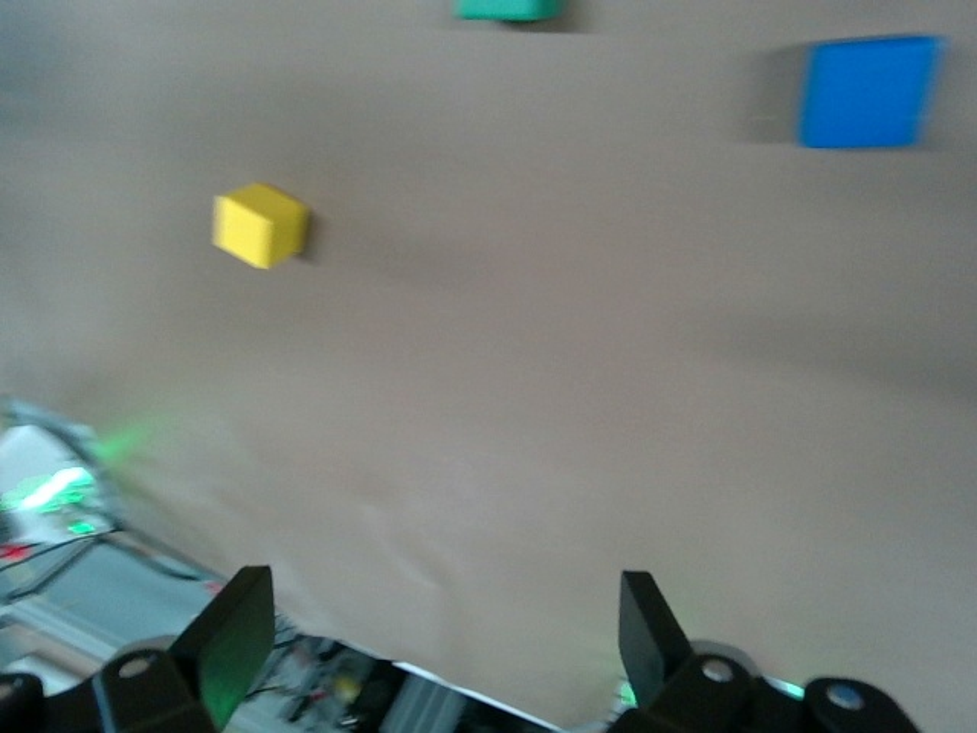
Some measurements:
am i left of the blue block seen at <870, 84> Answer: Yes
How far does the TCP still need to travel forward to reach the level of the blue block seen at <870, 84> (cm)? No need to be exact. Answer: 15 centimeters
